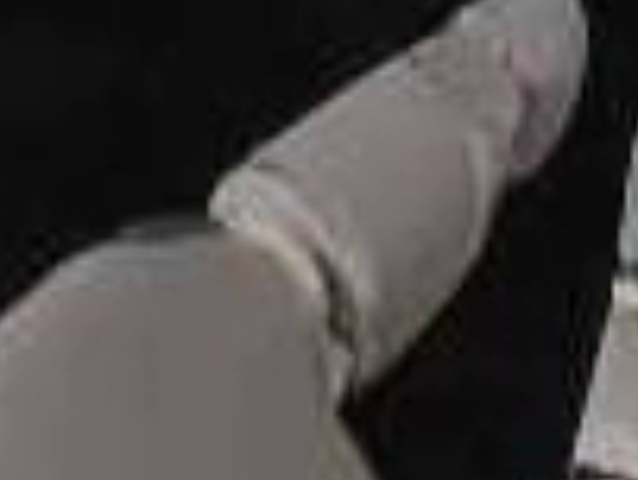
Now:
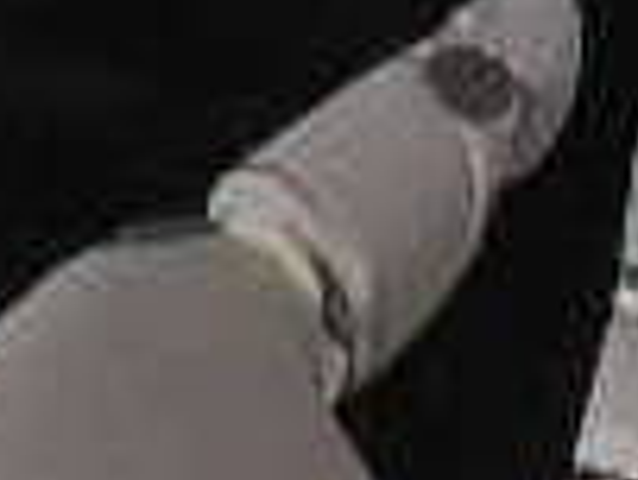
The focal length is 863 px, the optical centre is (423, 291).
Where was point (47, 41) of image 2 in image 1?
[46, 17]
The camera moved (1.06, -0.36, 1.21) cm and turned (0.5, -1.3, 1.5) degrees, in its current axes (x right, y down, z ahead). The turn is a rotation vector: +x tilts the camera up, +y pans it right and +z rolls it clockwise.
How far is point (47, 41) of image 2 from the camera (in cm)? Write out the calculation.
Same point in image 1: (46, 17)
Lens distortion: too large to triangulate
Estimated depth ≈ 82.1 cm
